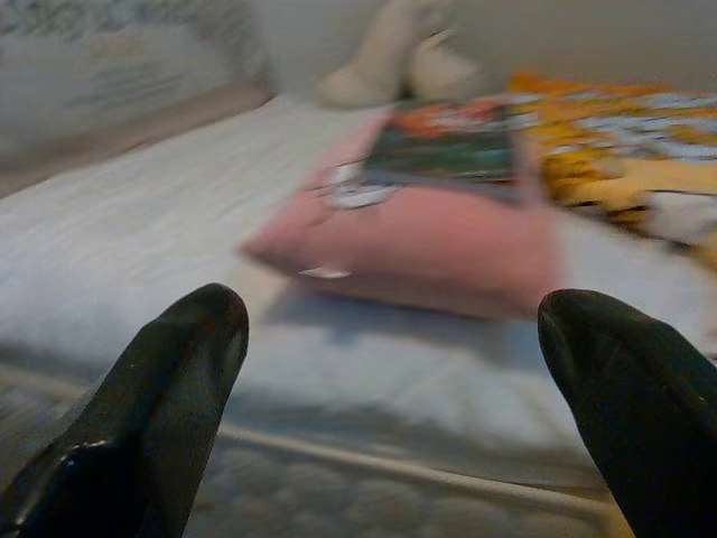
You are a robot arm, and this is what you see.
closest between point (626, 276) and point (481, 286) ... Point (481, 286).
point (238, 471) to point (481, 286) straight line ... 30.5 centimeters.
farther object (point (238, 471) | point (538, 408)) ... Point (238, 471).
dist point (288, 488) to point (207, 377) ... 42.0 centimeters.
